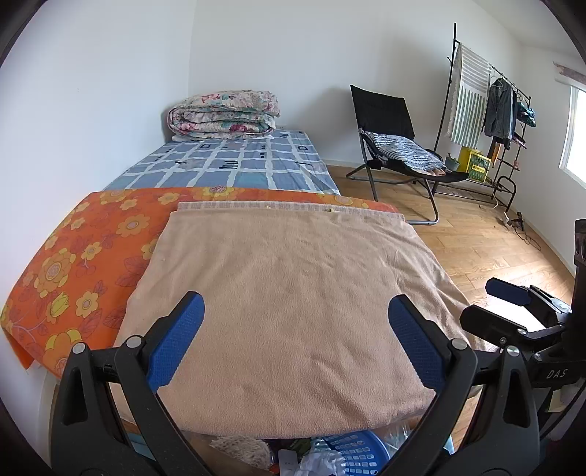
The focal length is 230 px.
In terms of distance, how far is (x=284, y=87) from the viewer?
158.2cm

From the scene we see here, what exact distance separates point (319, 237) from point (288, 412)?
0.37 m

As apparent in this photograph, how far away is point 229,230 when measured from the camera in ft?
1.60

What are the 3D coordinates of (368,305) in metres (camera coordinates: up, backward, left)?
(-0.130, -0.368, -0.132)

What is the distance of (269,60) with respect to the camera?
1.44m

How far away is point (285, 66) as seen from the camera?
1.47 meters

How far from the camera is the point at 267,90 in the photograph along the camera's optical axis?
5.205ft

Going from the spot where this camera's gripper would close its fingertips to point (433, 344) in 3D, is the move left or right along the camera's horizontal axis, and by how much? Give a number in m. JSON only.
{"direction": "right", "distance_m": 0.055}

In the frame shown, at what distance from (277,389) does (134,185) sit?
2.851 ft

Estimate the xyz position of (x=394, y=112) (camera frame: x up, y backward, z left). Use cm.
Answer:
(97.8, -154.3, -82.4)

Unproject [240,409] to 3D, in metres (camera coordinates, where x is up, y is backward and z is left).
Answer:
(-0.224, -0.211, 0.067)

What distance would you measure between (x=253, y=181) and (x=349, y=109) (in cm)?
138.8

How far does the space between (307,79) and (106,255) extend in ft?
6.00

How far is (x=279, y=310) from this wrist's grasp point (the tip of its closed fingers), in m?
0.23

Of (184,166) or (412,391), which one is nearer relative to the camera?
(412,391)

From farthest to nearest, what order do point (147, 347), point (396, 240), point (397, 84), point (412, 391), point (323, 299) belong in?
point (397, 84)
point (396, 240)
point (323, 299)
point (412, 391)
point (147, 347)

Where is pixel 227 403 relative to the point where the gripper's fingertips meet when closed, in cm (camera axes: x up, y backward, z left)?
(-18.3, -8.5, 8.3)

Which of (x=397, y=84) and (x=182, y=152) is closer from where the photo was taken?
(x=182, y=152)

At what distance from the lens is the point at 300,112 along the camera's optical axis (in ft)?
5.62

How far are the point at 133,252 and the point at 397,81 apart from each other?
7.213ft

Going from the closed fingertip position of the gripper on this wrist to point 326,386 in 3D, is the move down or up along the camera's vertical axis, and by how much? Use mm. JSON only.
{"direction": "down", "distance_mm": 174}

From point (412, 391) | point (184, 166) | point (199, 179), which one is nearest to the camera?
point (412, 391)

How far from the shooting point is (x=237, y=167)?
92.2 centimetres

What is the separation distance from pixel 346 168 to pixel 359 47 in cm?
113.8

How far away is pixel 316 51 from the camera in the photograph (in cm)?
140.3

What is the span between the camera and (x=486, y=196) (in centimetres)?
200.7

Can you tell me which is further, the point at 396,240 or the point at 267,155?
the point at 267,155
